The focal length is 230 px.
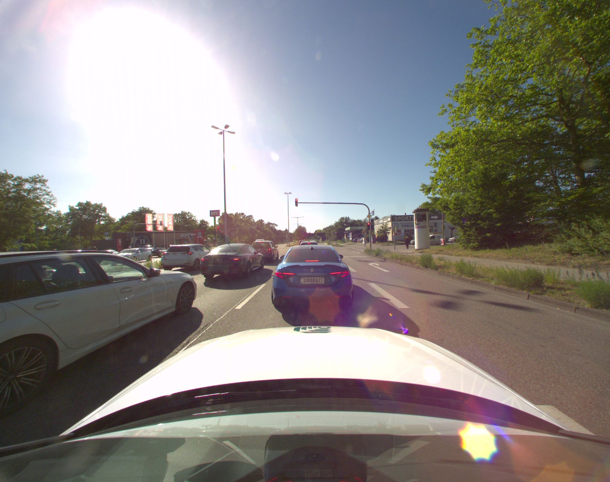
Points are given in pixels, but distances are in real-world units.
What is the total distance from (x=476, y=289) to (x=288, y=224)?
56005 millimetres

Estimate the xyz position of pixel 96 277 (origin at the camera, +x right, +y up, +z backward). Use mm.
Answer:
(-2812, -489, -3022)

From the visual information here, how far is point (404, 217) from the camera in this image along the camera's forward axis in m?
54.6

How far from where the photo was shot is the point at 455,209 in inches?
608

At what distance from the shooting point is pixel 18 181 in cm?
2079

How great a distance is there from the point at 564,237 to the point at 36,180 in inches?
1535

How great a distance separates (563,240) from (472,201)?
192 inches

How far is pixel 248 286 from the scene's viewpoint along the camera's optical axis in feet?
25.0

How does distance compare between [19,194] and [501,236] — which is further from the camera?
[19,194]

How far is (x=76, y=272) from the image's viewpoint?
414cm

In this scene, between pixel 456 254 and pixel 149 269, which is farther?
pixel 456 254

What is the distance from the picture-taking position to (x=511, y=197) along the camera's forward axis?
12.6 m

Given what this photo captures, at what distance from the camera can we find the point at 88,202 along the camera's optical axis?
7864 centimetres

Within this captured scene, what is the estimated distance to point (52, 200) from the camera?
74.7 ft

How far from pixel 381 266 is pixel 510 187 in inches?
334

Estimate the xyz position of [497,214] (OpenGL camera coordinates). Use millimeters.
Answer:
(10576, 1386, -12850)

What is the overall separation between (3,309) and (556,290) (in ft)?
31.0

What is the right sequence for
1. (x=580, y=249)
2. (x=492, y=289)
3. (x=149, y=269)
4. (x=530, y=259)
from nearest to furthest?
(x=149, y=269) < (x=492, y=289) < (x=580, y=249) < (x=530, y=259)

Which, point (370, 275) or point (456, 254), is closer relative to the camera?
point (370, 275)

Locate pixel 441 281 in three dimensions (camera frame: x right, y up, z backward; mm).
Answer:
(4790, -1490, -8291)

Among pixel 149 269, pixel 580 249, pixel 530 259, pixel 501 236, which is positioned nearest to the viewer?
pixel 149 269

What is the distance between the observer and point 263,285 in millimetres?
7831

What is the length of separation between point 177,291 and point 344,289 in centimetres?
337
